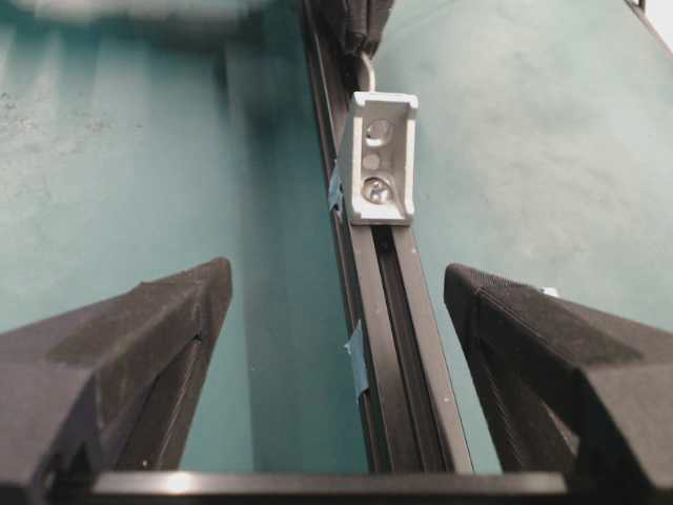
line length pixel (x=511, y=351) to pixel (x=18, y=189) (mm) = 181
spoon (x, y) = spoon not found
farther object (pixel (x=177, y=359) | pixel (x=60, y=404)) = pixel (x=177, y=359)
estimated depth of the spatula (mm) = spatula not found
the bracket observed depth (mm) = 206
